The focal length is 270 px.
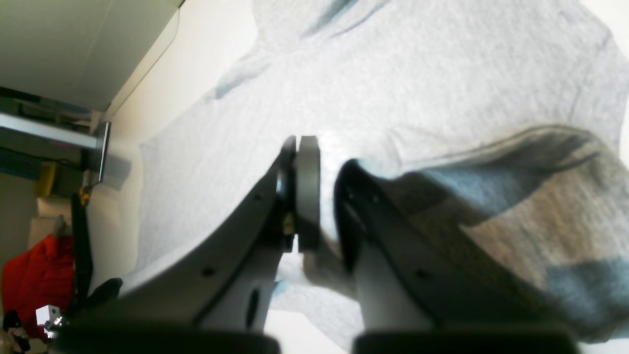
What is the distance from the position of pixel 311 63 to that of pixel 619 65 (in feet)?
0.699

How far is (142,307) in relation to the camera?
0.157ft

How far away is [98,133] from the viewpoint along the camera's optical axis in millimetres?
964

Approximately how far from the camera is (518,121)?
14.3cm

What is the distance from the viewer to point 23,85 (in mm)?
798

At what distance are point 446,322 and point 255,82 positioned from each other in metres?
0.332

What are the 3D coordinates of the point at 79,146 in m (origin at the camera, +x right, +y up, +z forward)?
(-0.845, 0.112, 0.955)

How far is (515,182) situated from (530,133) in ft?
0.084

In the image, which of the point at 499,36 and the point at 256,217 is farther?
the point at 499,36

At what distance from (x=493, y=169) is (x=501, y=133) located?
0.020m

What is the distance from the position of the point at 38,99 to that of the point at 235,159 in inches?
39.32

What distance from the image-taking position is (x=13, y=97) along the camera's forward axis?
2.772 feet

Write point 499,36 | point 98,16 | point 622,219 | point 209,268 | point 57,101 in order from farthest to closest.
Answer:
point 57,101
point 98,16
point 499,36
point 622,219
point 209,268

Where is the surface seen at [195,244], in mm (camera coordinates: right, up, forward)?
(-170, -94, 380)

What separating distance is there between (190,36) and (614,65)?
58.9 centimetres

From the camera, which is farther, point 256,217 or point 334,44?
point 334,44

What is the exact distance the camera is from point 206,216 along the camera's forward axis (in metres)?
0.370

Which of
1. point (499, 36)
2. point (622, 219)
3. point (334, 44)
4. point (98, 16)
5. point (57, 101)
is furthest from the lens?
point (57, 101)

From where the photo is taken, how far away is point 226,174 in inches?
13.80

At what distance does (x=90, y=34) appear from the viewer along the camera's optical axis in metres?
0.663

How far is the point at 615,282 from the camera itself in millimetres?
111

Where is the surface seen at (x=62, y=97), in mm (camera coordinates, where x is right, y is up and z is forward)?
(-824, 262, 866)

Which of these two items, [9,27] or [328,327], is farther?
[9,27]
